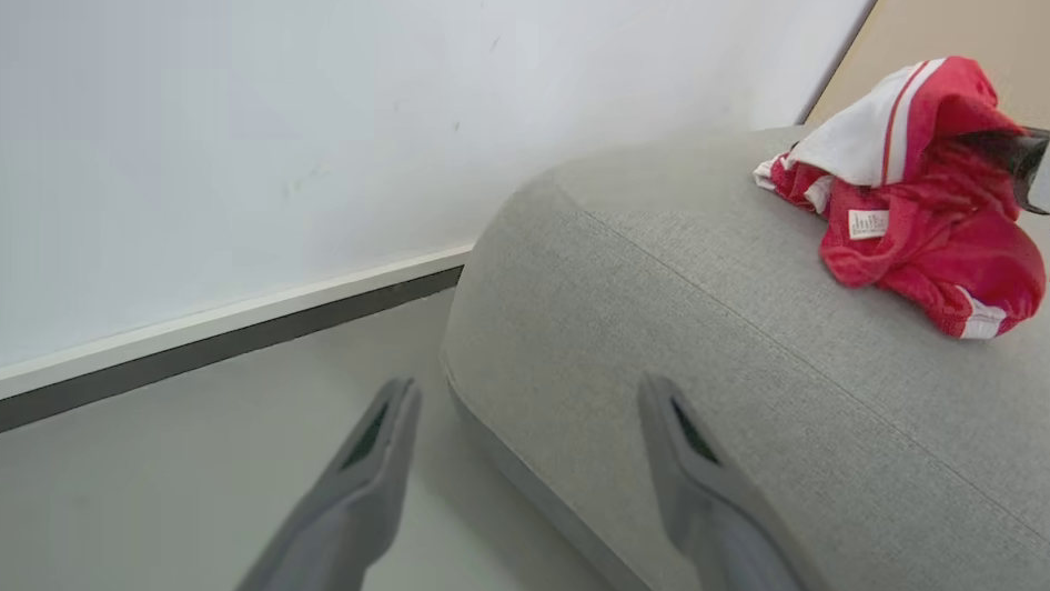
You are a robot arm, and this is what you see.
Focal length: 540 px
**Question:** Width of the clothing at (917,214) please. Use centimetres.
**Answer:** Roughly 13.2 cm.

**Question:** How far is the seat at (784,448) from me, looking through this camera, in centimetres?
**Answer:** About 32.9 cm.

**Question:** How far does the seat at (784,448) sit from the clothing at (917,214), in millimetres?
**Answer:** I get 192 mm.

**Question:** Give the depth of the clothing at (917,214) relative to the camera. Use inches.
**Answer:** Looks like 14.3 in.

